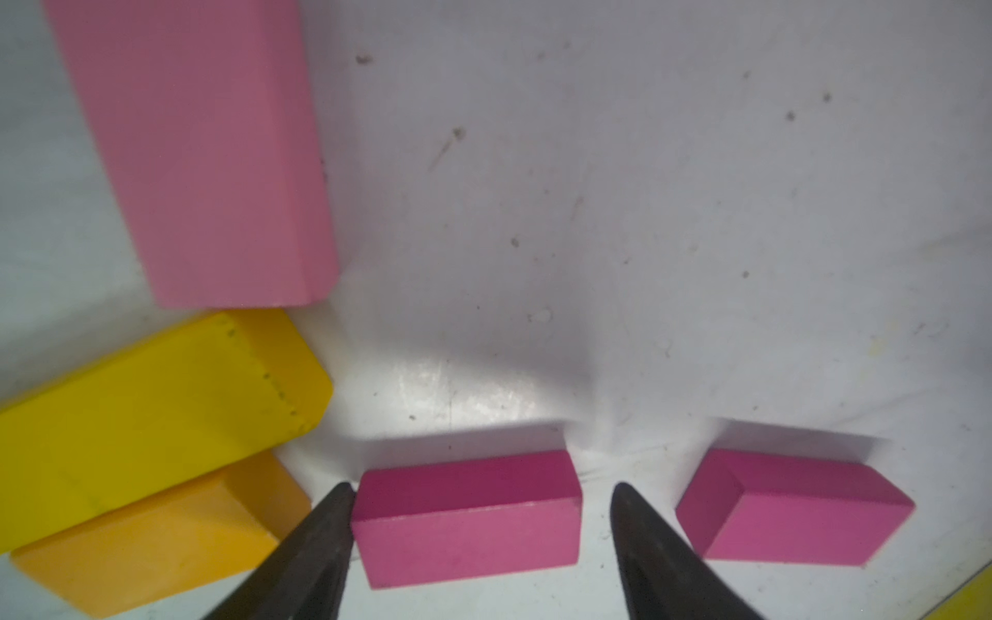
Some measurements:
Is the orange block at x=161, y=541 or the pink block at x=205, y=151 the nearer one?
The pink block.
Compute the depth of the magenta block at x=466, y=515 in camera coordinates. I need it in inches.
3.5 inches.
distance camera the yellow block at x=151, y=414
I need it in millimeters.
73 millimeters.
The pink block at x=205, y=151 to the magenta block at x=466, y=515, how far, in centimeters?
8.9 centimeters.
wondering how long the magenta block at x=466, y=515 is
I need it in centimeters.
5.9 centimeters.
